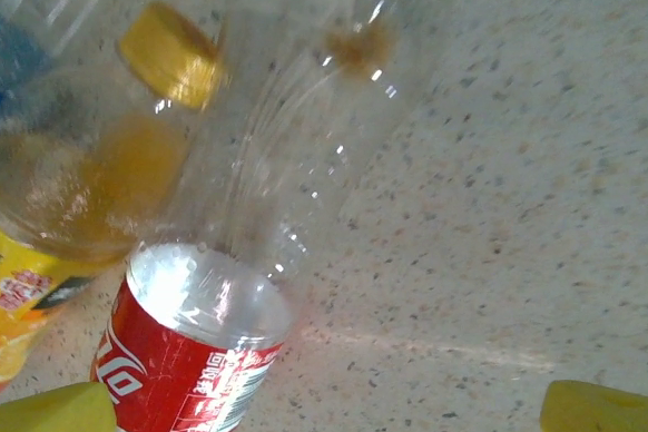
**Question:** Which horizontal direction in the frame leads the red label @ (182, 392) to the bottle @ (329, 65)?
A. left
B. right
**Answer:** B

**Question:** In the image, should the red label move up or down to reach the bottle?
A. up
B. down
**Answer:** A

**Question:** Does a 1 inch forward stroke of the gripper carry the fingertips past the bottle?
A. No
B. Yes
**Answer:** A

